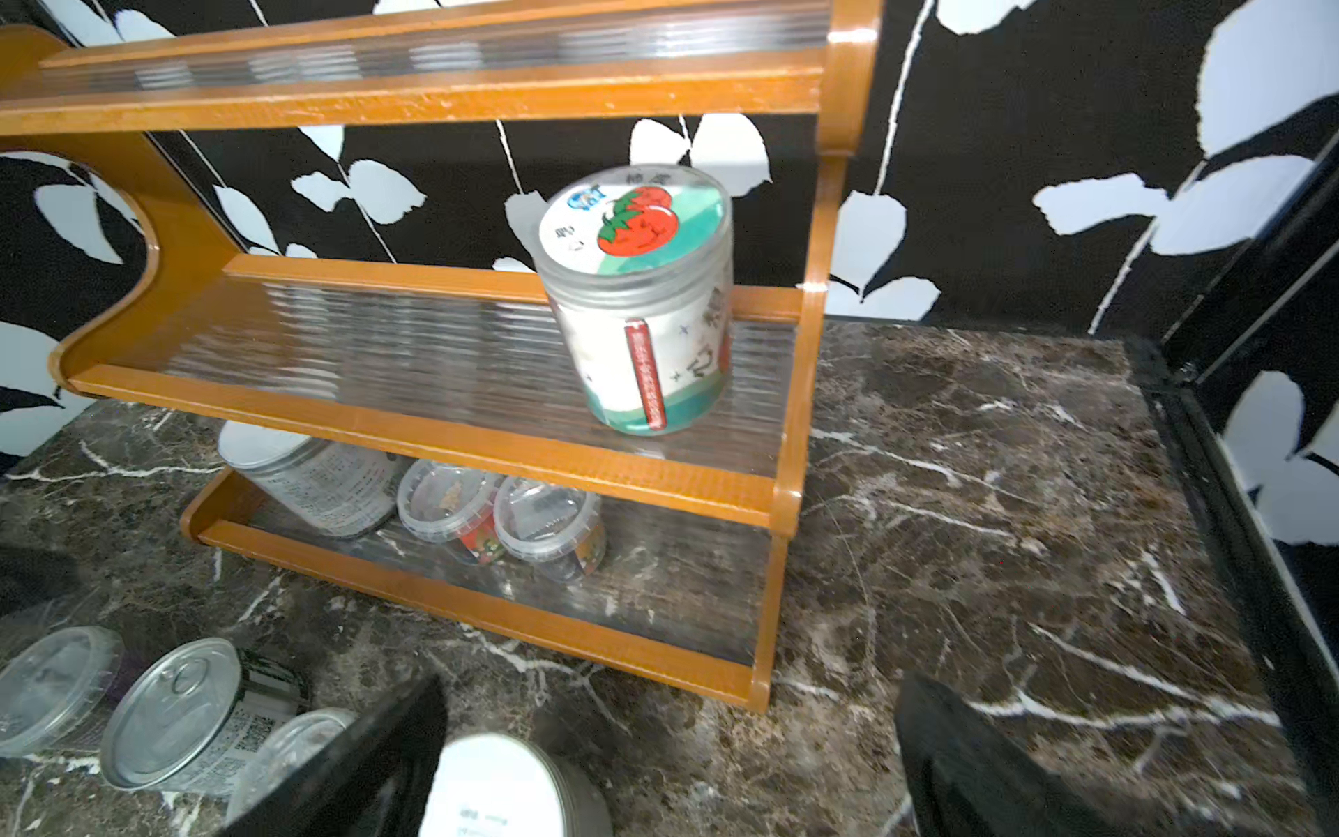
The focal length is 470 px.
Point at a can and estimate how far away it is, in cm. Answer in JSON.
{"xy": [192, 722], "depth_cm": 27.3}
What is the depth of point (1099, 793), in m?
0.25
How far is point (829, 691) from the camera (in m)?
0.29
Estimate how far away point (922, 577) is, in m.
0.33
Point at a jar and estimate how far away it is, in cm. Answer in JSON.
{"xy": [634, 254], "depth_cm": 17.6}
